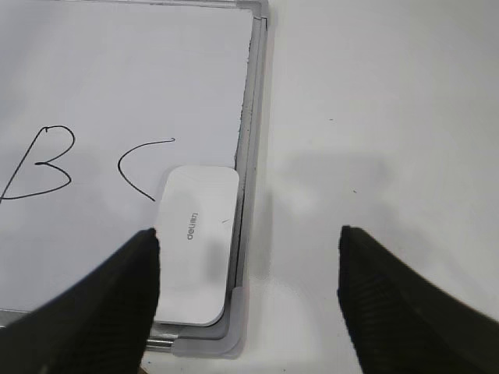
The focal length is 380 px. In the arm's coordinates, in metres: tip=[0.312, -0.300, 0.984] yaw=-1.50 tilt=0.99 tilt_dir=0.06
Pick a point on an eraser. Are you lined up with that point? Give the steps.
Eraser: pixel (196, 242)
Spot straight below the gripper: (238, 345)
Gap right in the image ≈ -0.032 m
Gap up in the image ≈ 0.068 m
Image right, in the arm's axes = (cos(yaw), sin(yaw)) = (cos(-1.50), sin(-1.50)) = (0.071, -0.997)
Image up, in the arm's axes = (-sin(yaw), cos(yaw)) = (0.997, 0.071)
Move = gap right × image right + gap up × image up = -0.032 × (0.071, -0.997) + 0.068 × (0.997, 0.071) = (0.066, 0.037) m
Goal = tip + move = (0.312, -0.300) + (0.066, 0.037) = (0.378, -0.263) m
Length of the move = √(0.066² + 0.037²) = 0.076 m
Lined up (within 0.02 m)? 0.076 ≥ 0.02, so no
